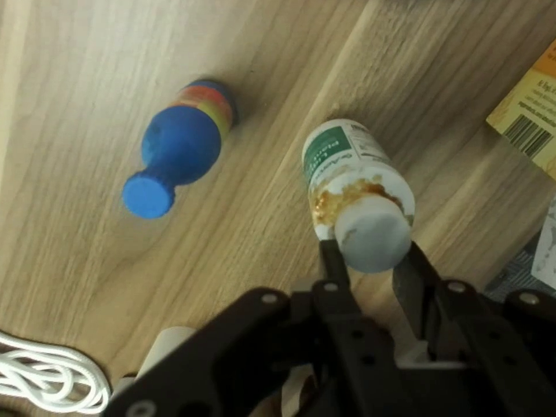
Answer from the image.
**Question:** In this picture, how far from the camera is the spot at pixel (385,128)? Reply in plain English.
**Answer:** About 9.6 in.

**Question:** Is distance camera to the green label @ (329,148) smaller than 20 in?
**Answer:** Yes

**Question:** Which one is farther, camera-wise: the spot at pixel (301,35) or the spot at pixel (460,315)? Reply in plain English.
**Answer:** The spot at pixel (301,35) is farther.

